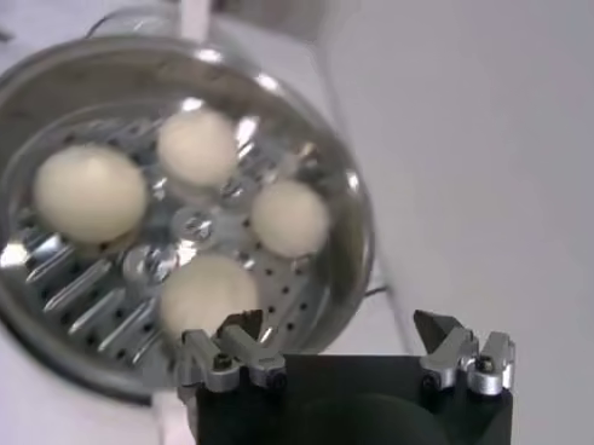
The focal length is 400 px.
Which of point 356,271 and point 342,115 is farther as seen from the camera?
point 342,115

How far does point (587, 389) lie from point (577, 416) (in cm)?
2.8

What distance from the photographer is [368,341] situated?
1.749ft

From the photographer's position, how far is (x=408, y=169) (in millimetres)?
608

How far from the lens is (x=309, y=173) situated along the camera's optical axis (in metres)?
0.426

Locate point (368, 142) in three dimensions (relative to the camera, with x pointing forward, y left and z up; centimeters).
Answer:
(71.7, -13.1, 14.7)

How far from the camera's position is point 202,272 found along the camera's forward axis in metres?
0.319

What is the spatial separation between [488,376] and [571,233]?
1.020 feet

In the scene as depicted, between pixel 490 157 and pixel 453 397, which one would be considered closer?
pixel 453 397

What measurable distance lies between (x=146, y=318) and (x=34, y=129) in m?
0.173

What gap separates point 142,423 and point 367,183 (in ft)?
1.634

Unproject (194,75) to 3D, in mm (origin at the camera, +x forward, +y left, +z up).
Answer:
(391, 99, 143)

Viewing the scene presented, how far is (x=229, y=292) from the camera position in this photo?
1.028 feet

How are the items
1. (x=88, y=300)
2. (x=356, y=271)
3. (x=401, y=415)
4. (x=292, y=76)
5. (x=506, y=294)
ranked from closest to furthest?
(x=401, y=415), (x=88, y=300), (x=356, y=271), (x=506, y=294), (x=292, y=76)

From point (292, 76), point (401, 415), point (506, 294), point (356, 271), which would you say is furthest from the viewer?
point (292, 76)

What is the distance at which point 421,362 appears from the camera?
15.4 centimetres

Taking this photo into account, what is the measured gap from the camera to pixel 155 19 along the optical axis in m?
0.672

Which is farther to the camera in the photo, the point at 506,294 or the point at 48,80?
the point at 506,294

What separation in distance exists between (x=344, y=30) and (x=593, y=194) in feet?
2.097

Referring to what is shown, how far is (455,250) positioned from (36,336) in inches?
17.62

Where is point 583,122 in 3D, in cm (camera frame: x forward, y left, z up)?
(36.7, -27.9, 9.7)

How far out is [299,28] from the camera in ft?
2.734

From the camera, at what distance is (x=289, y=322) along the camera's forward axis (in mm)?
354
